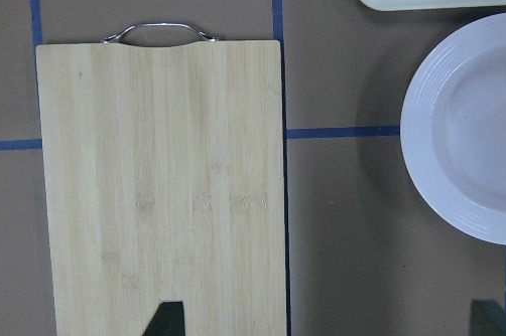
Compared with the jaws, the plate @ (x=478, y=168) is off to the right.
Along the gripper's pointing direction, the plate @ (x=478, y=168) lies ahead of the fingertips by 31.6cm.
